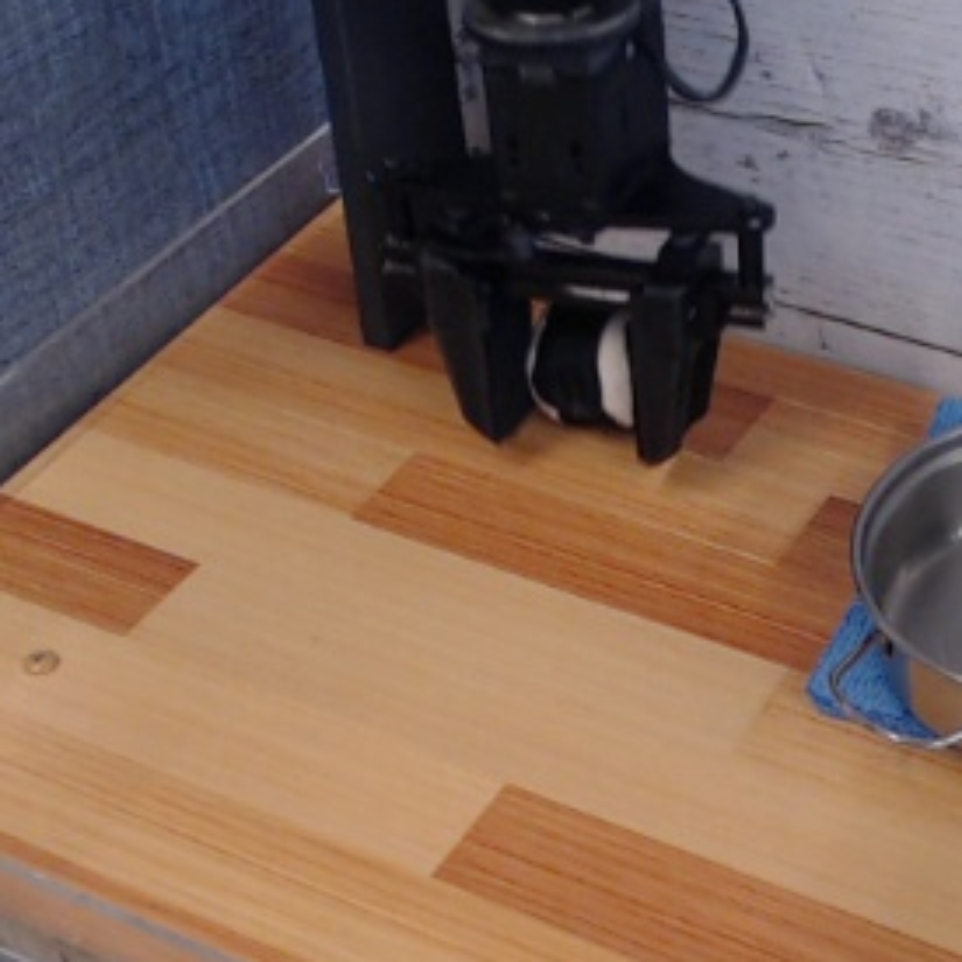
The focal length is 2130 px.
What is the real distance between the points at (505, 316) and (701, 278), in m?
0.062
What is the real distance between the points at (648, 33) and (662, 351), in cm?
7.5
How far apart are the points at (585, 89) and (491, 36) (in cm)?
2.4
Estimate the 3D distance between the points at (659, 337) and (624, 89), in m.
0.058
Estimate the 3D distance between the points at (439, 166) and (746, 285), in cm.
8.4
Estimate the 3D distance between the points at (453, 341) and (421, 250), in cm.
2.4
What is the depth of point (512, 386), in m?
0.550
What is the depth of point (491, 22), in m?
0.473
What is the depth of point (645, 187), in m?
0.509
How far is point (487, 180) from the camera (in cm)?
51.5
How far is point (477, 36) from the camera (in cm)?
47.0
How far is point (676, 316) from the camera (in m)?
0.504
